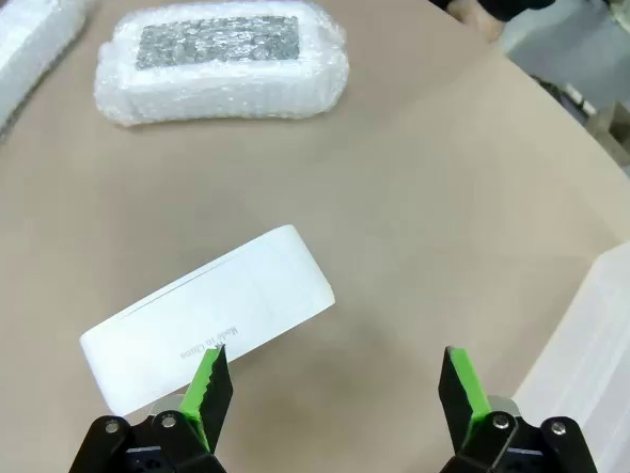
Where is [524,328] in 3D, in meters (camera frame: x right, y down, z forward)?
(0.162, 0.070, 0.263)

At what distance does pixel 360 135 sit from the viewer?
0.279 m

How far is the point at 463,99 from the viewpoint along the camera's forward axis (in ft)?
0.973

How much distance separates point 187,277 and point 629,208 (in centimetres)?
40.1

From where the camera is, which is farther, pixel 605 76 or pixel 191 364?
pixel 605 76

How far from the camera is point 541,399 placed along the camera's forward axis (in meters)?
0.210

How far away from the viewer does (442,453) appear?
239 millimetres

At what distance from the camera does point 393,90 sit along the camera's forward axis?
0.290 m

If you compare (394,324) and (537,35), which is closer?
(394,324)

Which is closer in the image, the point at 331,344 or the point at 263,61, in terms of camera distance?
the point at 263,61

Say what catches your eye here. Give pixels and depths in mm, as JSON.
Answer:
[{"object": "bubble wrap", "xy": [221, 61], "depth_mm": 224}]

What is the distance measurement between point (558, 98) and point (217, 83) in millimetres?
1696

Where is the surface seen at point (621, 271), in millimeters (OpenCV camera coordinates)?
(221, 24, 216)

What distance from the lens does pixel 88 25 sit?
0.278 m

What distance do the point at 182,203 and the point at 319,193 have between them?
0.096m

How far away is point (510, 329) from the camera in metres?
0.262

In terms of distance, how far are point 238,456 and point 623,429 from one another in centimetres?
35.5

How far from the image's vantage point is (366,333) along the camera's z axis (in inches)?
9.89
